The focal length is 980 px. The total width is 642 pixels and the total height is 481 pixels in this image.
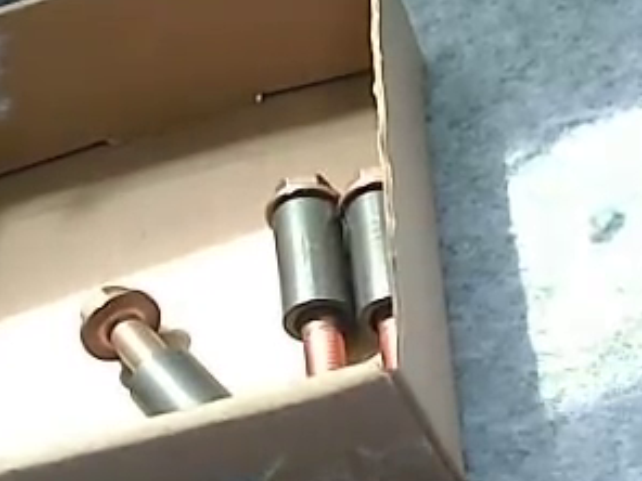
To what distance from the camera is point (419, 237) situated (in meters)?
0.224

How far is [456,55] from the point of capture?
30.0 cm

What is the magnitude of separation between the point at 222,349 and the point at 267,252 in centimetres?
3.2

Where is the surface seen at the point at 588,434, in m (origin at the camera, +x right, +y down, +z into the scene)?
(0.057, 0.042, 0.202)

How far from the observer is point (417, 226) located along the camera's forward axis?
22.4 centimetres

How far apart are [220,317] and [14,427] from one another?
0.060 m

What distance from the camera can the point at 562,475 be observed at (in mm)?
199

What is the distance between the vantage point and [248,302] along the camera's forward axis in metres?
0.266

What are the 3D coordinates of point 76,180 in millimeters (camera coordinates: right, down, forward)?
(-74, -18, 326)

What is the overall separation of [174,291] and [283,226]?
4.4cm

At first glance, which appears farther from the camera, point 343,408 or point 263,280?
point 263,280

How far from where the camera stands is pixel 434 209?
257 millimetres

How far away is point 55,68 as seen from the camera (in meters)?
0.309

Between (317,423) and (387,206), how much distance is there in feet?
0.157

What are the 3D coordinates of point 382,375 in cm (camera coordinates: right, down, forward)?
(1.1, 2.4, 17.2)

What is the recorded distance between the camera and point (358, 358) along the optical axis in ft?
0.773

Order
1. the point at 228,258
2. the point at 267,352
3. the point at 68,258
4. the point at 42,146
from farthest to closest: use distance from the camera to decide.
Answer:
the point at 42,146
the point at 68,258
the point at 228,258
the point at 267,352

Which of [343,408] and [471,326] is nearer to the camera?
[343,408]

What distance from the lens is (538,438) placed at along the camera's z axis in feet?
0.679

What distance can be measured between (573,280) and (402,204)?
0.159ft

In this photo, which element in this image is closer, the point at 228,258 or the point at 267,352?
the point at 267,352

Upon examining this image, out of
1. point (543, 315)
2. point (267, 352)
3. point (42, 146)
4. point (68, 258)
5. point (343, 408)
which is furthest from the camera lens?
point (42, 146)

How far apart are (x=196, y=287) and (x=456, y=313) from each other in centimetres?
7.7
